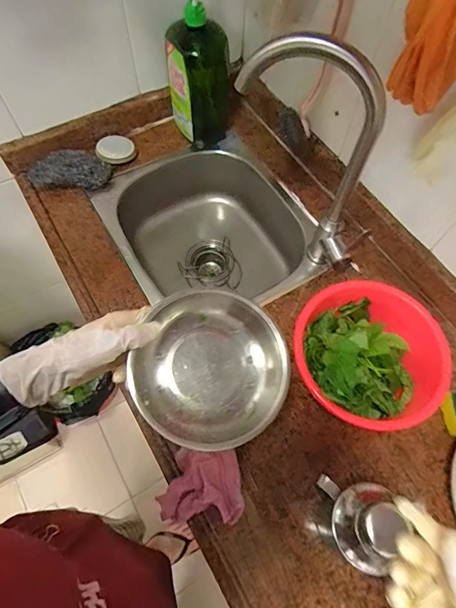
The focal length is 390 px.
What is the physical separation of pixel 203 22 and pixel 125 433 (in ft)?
3.830

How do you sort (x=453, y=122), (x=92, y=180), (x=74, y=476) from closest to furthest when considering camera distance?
(x=453, y=122) < (x=92, y=180) < (x=74, y=476)

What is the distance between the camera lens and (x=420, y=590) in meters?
0.307

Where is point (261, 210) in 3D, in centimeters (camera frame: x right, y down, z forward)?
(8.4, -23.3, 96.9)

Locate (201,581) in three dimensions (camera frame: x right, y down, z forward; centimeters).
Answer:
(-7.6, 80.4, 112.8)

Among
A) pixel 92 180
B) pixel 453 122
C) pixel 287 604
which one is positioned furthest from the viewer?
pixel 92 180

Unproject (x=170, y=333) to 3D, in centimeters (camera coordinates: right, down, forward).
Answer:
(-7.1, 3.7, 48.6)

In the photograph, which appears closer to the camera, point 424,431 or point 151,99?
point 424,431

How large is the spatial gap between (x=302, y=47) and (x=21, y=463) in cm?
132.4

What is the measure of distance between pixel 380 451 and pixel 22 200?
867 millimetres

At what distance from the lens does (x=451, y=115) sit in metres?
0.431

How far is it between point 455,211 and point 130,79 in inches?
37.54

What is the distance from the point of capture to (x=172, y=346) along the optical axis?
0.487 m

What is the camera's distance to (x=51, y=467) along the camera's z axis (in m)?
1.258

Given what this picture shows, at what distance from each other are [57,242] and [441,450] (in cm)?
72.6

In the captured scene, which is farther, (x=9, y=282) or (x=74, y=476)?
(x=74, y=476)

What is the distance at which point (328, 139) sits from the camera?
0.765 meters

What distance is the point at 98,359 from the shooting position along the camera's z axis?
408 mm

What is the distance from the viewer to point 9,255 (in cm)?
94.8

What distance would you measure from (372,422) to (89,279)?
0.519m

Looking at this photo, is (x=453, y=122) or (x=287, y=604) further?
(x=287, y=604)

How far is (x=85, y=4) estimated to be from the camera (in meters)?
0.760

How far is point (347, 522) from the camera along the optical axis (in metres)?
0.468
